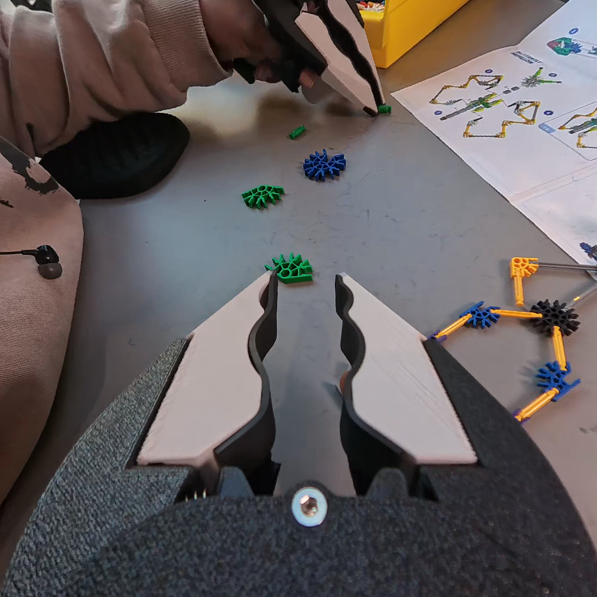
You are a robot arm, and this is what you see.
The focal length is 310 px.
more distant: the spot at pixel (x=45, y=135) or the spot at pixel (x=478, y=147)	the spot at pixel (x=45, y=135)
dist the spot at pixel (x=346, y=493) to the spot at pixel (x=16, y=341)	19.8 cm
viewer distance to the spot at pixel (x=593, y=237)	19.1 cm
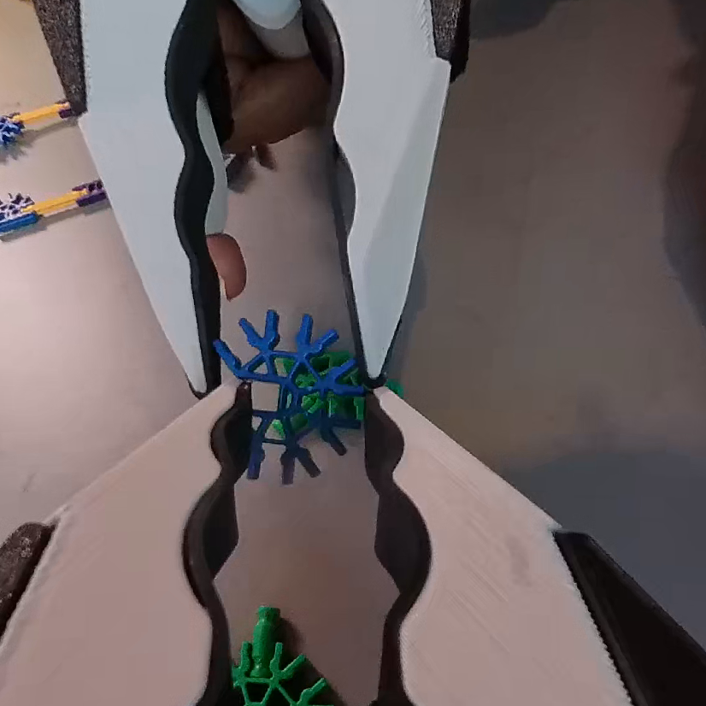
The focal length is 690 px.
more distant: the spot at pixel (x=683, y=102) or the spot at pixel (x=377, y=165)	the spot at pixel (x=683, y=102)
dist the spot at pixel (x=683, y=102) to the spot at pixel (x=384, y=458)	19.9 cm
viewer distance to the spot at pixel (x=462, y=364)	20.6 cm
